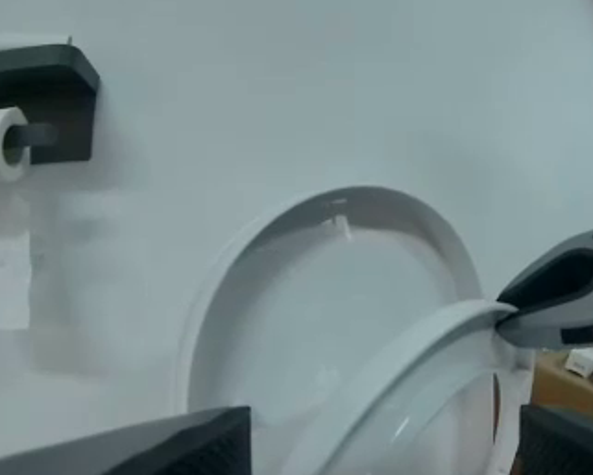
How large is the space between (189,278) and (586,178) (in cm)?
142.0

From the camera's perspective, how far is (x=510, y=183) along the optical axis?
0.561 metres

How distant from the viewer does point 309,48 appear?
0.366 metres

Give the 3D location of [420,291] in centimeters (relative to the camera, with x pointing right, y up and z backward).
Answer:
(13.4, -5.8, -27.9)

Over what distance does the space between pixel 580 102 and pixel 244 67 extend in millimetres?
1220

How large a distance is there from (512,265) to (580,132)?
707 millimetres

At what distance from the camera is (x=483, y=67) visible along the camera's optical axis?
47.7 centimetres

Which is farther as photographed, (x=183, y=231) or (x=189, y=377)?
(x=183, y=231)

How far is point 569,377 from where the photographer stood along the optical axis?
0.328m

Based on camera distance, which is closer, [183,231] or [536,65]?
[183,231]

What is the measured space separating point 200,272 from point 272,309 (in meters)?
0.183

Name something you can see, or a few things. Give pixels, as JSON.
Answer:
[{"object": "seat", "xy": [385, 433]}]

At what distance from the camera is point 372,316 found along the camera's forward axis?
0.824ft

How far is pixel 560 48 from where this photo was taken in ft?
1.941

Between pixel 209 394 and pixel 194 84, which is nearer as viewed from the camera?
pixel 209 394

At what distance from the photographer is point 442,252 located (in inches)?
11.27

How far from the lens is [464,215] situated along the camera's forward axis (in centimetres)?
51.5

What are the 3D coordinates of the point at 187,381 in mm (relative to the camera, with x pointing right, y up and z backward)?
(-66, -79, -150)
